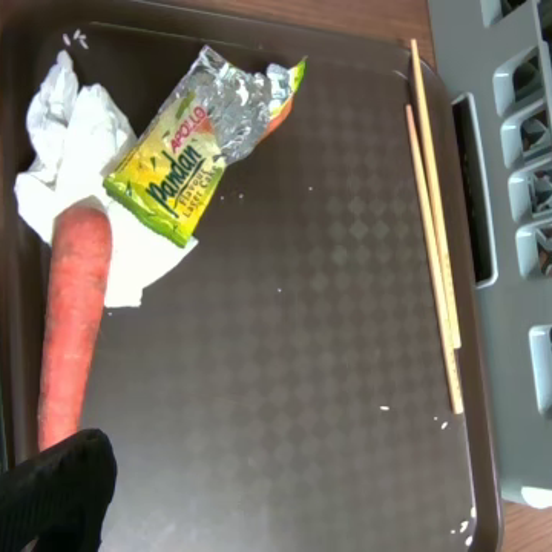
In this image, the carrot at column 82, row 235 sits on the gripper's left.
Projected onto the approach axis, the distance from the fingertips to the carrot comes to 165 millimeters.
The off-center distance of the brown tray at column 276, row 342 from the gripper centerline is 47 millimeters to the left.
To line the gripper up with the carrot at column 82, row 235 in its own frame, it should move 136 millimeters to the left and 20 millimeters down.
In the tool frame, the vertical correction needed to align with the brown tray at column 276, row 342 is 106 millimeters down.
